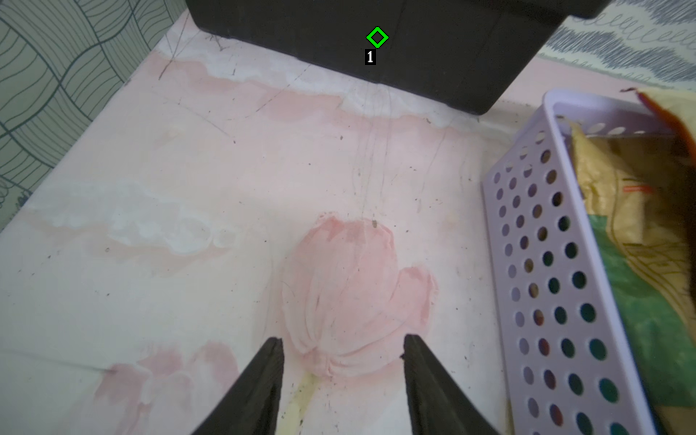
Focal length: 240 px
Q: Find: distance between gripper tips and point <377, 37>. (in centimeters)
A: 23.9 cm
